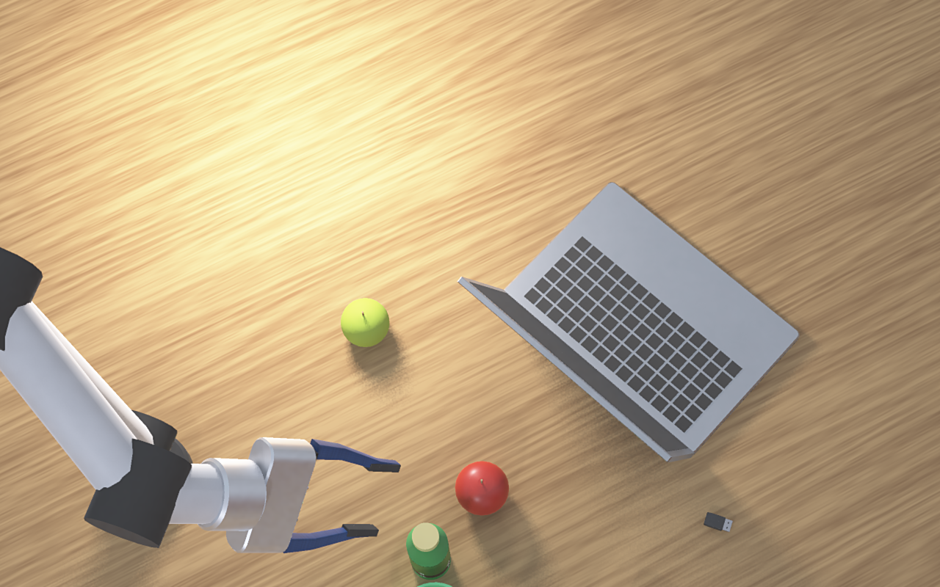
how far between the plug at pixel column 717, row 522 and the bottle at pixel column 428, row 551
Measure in metres. 0.36
Tell me the distance from the camera to the bottle at pixel column 428, row 551. Measure in metres. 1.72
How far away from the viewer does pixel column 496, row 436 sit in metres? 1.89
Along the viewing direction, how far away is pixel column 779, row 64 in metres? 2.06
depth from camera for pixel column 894, row 336
Measure in metres. 1.93
